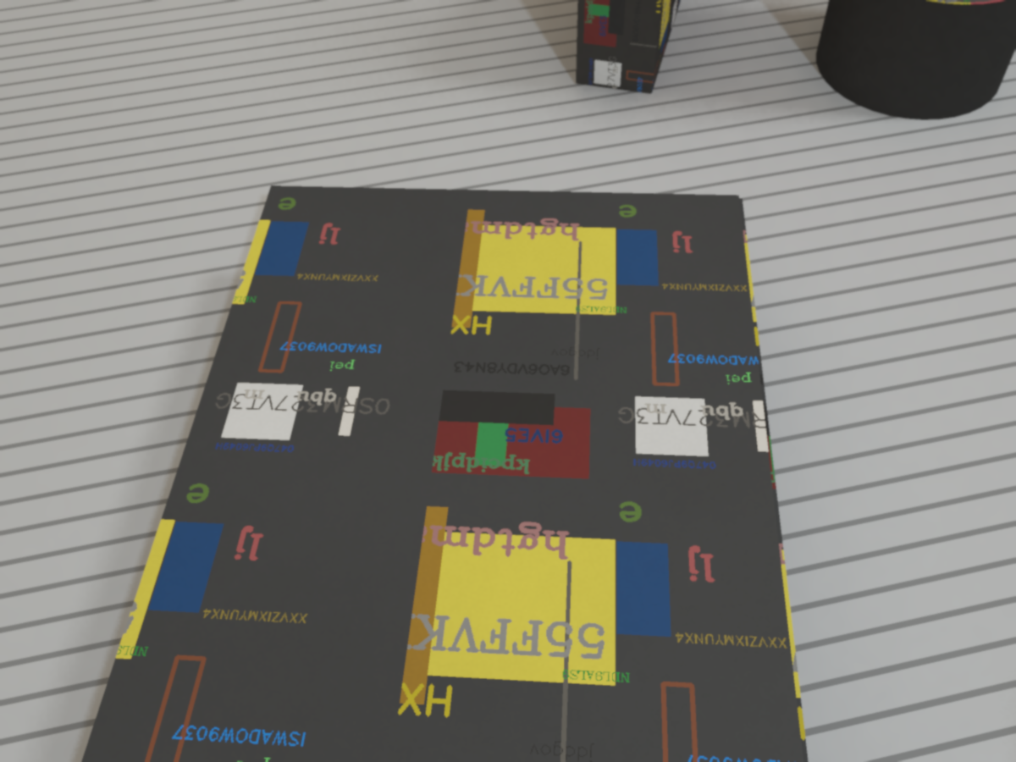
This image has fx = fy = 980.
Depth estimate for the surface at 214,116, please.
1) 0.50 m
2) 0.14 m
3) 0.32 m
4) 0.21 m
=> 3) 0.32 m
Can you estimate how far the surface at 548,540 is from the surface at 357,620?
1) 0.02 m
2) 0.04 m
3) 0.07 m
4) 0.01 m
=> 2) 0.04 m
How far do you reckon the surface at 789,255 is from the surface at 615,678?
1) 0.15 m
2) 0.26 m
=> 1) 0.15 m
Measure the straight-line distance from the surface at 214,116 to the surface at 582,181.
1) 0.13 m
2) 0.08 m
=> 1) 0.13 m
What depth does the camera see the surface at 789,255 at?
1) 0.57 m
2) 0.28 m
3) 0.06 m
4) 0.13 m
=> 2) 0.28 m
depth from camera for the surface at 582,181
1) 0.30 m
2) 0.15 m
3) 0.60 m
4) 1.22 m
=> 1) 0.30 m
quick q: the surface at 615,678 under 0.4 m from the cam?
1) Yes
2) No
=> 1) Yes
